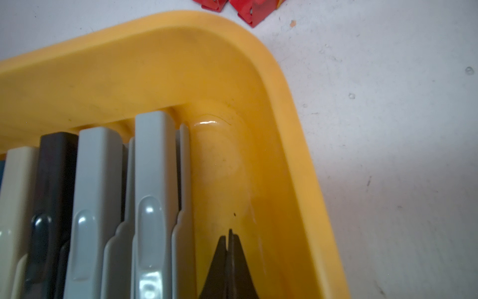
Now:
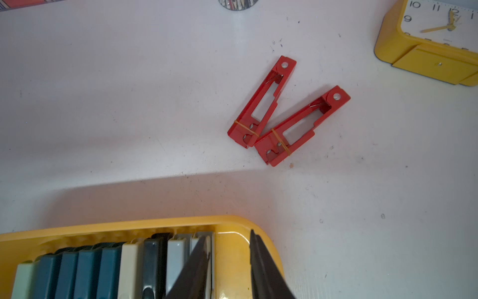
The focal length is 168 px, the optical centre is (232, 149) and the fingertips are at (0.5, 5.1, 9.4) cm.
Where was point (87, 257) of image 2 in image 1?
out of view
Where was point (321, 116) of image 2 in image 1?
out of view
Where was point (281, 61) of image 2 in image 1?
out of view
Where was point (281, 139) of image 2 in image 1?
out of view
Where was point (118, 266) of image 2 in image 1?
[1, 185]
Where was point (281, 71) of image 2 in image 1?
out of view
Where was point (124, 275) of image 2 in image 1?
[5, 198]
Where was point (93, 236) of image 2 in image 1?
out of view
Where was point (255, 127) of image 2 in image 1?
out of view
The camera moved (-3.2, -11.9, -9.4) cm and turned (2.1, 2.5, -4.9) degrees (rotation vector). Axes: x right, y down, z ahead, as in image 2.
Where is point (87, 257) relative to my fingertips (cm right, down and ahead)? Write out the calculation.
In image 1: out of view, so can't triangulate
Estimated depth ≈ 20.9 cm
Right of the camera ≈ -18.2 cm
Down from the camera ≈ 12.6 cm
Offset = (right, down, depth) - fingertips = (-18.2, 12.6, 20.9) - (0.5, 5.1, 9.4) = (-18.7, 7.5, 11.5) cm
Is that point where the fingertips would close? no
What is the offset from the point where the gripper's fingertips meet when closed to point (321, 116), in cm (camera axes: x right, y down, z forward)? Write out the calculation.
In image 1: out of view, so can't triangulate
Estimated depth ≈ 24.1 cm
Right of the camera ≈ 12.8 cm
Down from the camera ≈ -4.3 cm
Offset = (right, down, depth) - fingertips = (12.8, -4.3, 24.1) - (0.5, 5.1, 9.4) = (12.3, -9.4, 14.7) cm
Is that point where the fingertips would close? no
